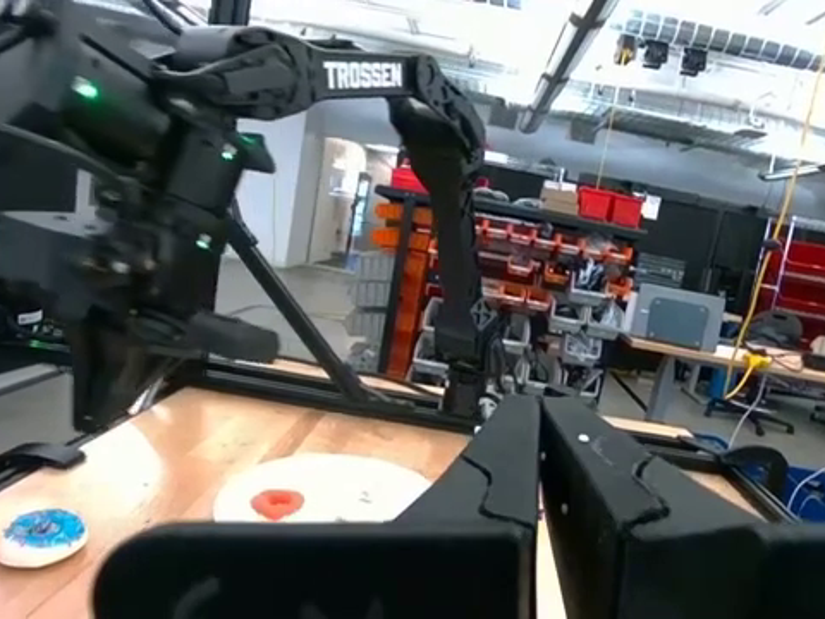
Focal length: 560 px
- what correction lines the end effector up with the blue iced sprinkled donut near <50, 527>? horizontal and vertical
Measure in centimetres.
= left by 30.9, down by 21.7
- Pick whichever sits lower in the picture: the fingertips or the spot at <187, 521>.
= the spot at <187, 521>
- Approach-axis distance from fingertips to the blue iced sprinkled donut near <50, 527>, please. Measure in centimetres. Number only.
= 20.7
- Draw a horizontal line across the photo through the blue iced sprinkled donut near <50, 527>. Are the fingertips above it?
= yes
